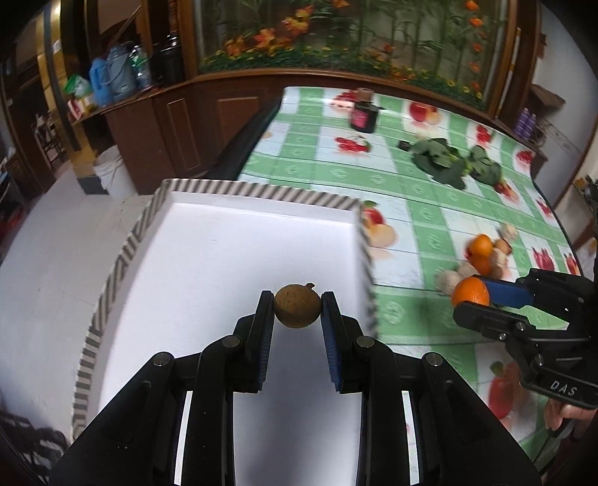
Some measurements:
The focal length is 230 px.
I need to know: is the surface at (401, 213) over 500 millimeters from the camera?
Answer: No.
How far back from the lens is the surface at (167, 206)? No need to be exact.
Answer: Close to 242 millimeters.
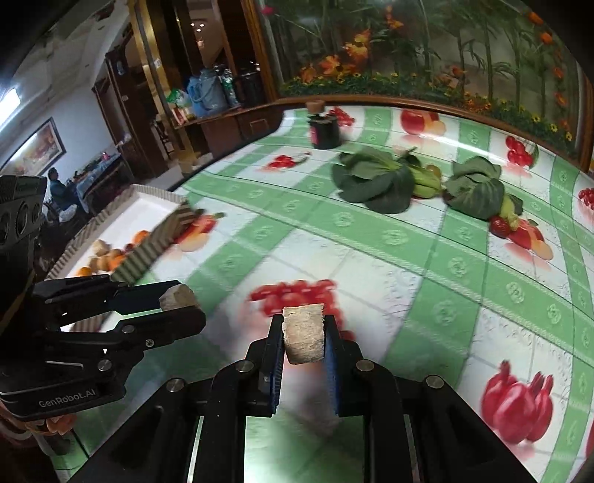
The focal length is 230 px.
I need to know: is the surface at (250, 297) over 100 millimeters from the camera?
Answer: Yes.
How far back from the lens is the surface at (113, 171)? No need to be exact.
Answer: Close to 2477 millimeters.
